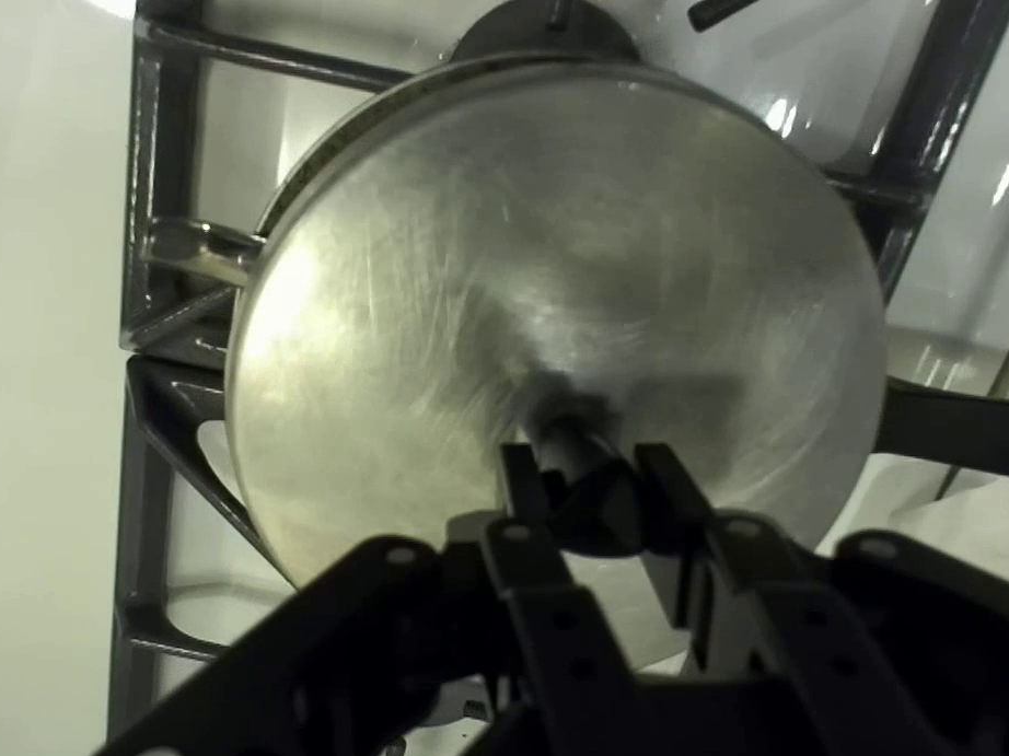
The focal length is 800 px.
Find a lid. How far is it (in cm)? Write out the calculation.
Pixel: (555, 295)
Edges: (230, 333), (877, 282)
Size in the image = √((877 - 230)² + (333 - 282)²) = 649 px
Real size ≈ 14.3 cm
Distance from the camera = focal length × real size / size in the image = 800 × 14.3 / 649 = 17.6 cm
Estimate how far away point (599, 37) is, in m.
0.245
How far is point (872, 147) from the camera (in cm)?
26.7
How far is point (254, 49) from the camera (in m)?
0.237
